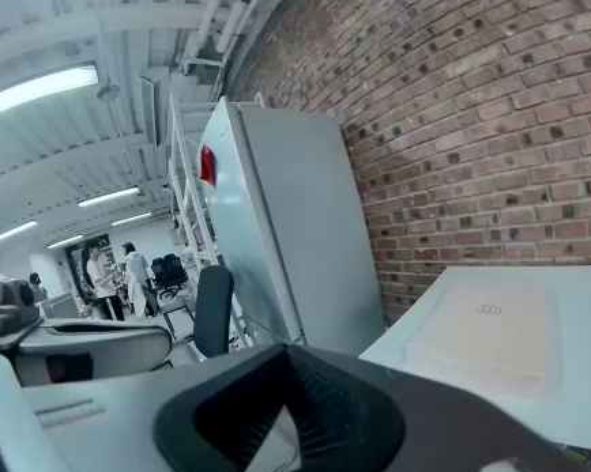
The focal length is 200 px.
From the camera's point of view, is the point at (377, 282) more than 2 metres away?

nope

Order the point at (157, 104) and the point at (394, 117) by distance to the camera: which is closest?

point at (394, 117)

Which is further into the scene, the point at (260, 289) or the point at (380, 267)?

point at (380, 267)

If I drew a straight line from the point at (377, 282) to the point at (399, 195), how long would it be? Give it in m. Just the number.

0.419

Find the depth of the point at (399, 195). Give it in m. Just the number.

0.818

please estimate depth for the point at (135, 158)
Give it in m. Just the number.

2.623

